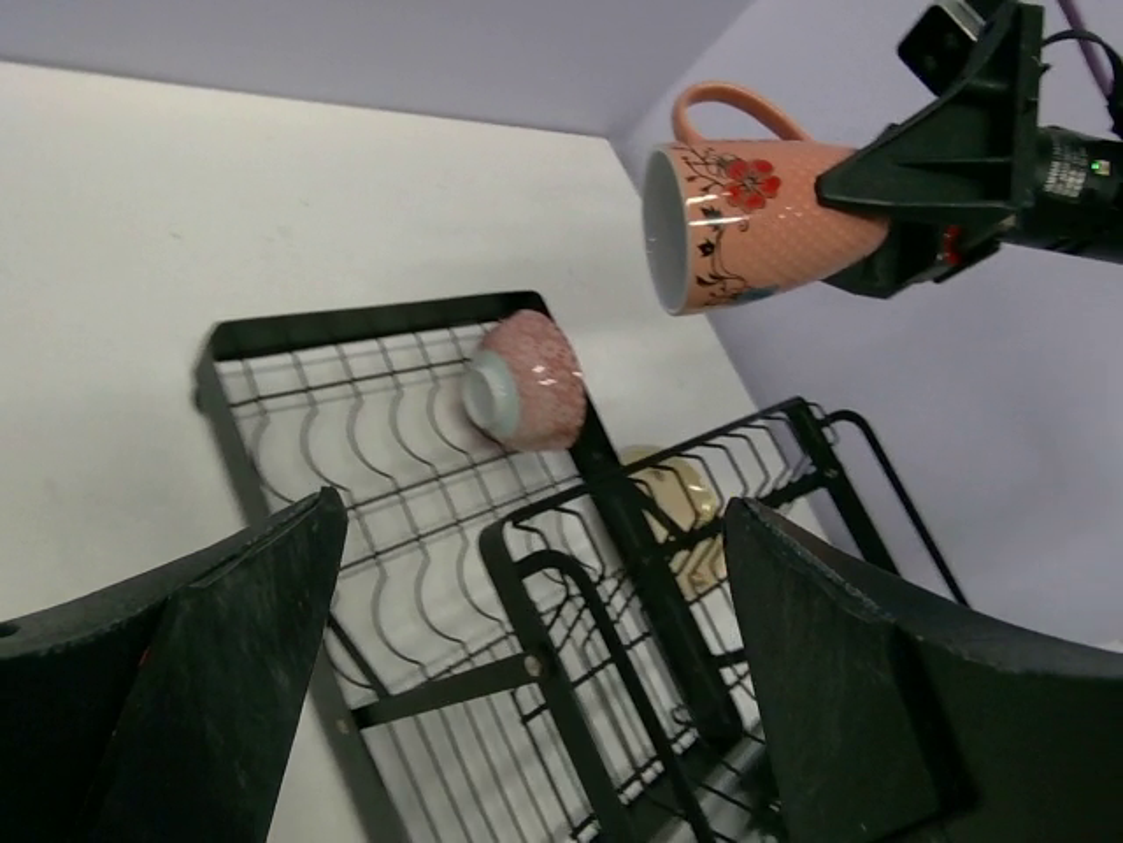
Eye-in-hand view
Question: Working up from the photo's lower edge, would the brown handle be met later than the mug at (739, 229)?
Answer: yes

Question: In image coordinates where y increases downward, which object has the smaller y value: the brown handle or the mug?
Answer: the brown handle

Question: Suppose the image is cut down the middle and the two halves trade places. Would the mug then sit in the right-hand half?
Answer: no

